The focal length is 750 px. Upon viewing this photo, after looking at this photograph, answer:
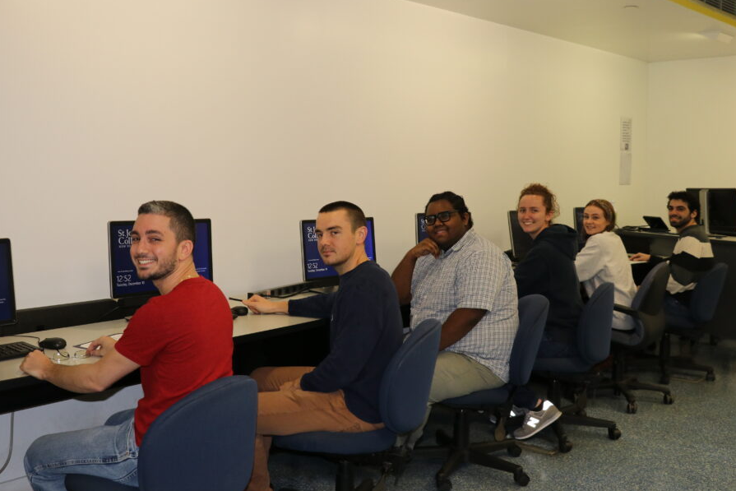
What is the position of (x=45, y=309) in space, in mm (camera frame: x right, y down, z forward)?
(-1368, 272, 3188)

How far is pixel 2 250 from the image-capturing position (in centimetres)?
279

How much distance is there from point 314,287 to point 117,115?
1418 mm

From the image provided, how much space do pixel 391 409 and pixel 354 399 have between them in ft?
0.49

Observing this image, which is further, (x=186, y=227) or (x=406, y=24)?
(x=406, y=24)

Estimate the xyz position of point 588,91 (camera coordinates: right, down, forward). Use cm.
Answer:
(202, -141, 680)

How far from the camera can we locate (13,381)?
2.33 metres

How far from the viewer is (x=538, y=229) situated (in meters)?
4.05

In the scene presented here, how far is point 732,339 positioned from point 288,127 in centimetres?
366

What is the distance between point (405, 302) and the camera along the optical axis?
3855 millimetres

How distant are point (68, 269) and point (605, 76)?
215 inches

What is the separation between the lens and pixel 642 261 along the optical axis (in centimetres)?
585

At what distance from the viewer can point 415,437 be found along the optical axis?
9.68 feet

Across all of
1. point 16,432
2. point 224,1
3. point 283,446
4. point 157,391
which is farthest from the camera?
point 224,1

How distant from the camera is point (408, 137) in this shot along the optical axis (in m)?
5.03

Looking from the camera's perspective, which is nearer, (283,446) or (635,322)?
(283,446)

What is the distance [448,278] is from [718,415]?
2147 millimetres

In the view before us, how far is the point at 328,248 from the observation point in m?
2.80

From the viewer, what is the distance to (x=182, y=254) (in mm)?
2323

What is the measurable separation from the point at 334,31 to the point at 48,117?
73.5 inches

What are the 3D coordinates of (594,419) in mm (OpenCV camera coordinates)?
(1210, 925, 3980)

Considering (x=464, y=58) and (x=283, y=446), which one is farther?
(x=464, y=58)

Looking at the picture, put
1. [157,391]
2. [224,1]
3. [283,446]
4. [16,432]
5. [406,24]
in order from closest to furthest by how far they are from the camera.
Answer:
[157,391]
[283,446]
[16,432]
[224,1]
[406,24]
